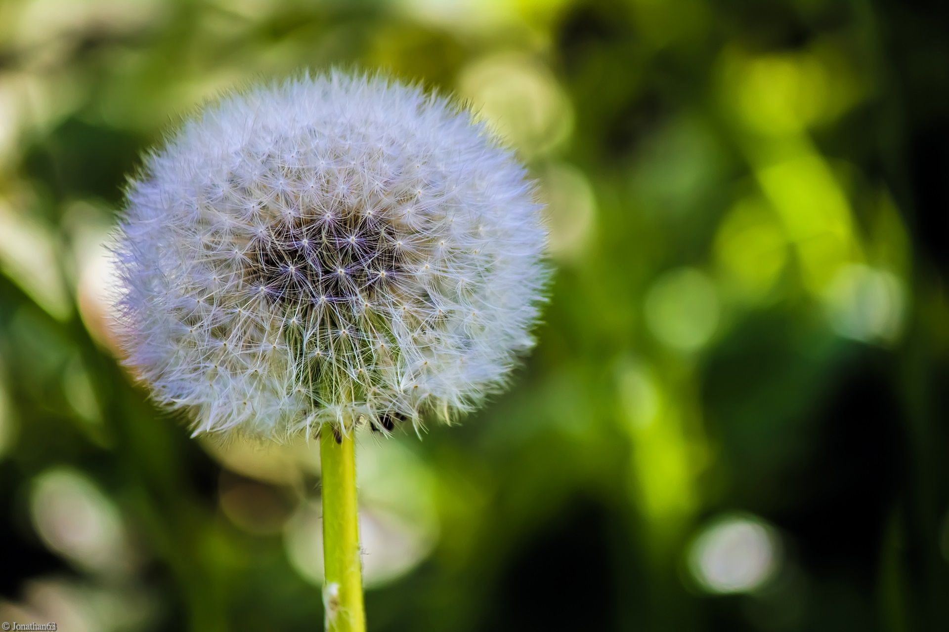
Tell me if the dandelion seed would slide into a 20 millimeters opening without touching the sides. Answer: no
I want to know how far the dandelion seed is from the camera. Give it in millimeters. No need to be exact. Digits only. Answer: 126
